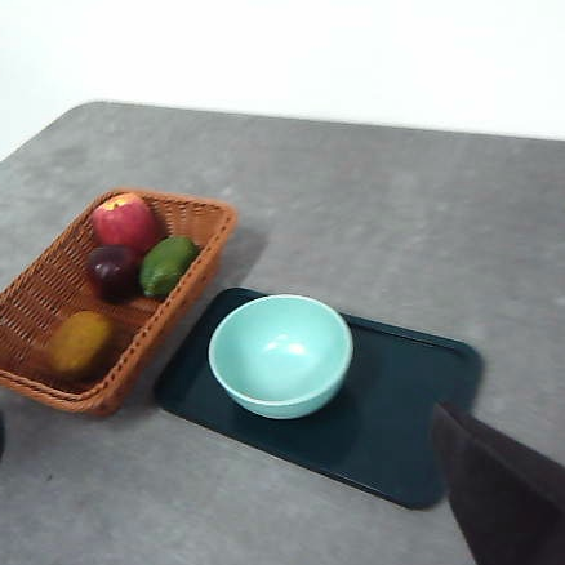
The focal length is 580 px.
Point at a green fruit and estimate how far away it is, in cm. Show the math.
Pixel: (173, 253)
Edges: (144, 292), (185, 237)
Apparent size = √((185 - 144)² + (292 - 237)²) = 69 px
Actual size ≈ 7.3 cm
Distance from the camera = focal length · actual size / apparent size = 580 · 7.3 / 69 = 61.4 cm
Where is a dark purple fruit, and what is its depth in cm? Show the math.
Pixel: (112, 266)
Edges: (113, 245), (113, 301)
Apparent size = 301 - 245 = 56 px
Actual size ≈ 6.0 cm
Distance from the camera = focal length · actual size / apparent size = 580 · 6.0 / 56 = 62.1 cm
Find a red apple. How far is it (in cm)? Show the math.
Pixel: (124, 221)
Edges: (98, 240), (151, 214)
Apparent size = √((151 - 98)² + (240 - 214)²) = 59 px
Actual size ≈ 6.7 cm
Distance from the camera = focal length · actual size / apparent size = 580 · 6.7 / 59 = 65.9 cm
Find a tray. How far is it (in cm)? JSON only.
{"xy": [1, 348], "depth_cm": 60.0}
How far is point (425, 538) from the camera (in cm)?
41.7
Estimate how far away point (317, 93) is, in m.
0.850
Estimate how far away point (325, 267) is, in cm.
63.7
